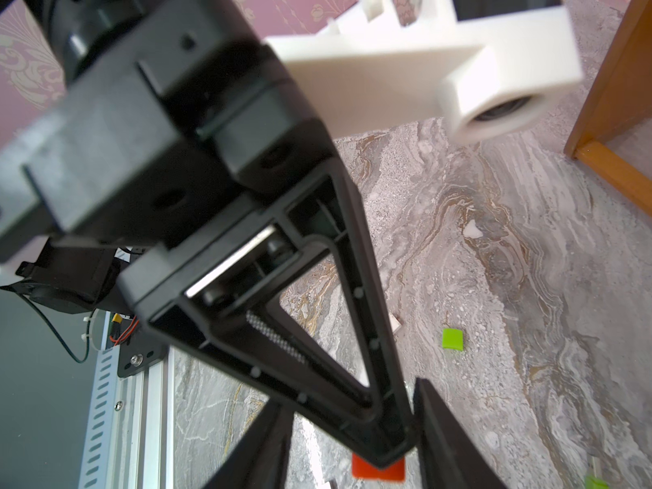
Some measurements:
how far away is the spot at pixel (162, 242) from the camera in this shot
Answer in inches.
Around 2.9 in.

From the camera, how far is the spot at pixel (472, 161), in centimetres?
About 31.4 cm.

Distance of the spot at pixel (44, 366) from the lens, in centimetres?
Its depth is about 45.6 cm.

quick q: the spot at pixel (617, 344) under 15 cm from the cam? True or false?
false

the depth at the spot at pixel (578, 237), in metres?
That's 0.239 m.

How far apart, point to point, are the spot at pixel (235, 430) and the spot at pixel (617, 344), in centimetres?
About 35.8 cm, straight-line.

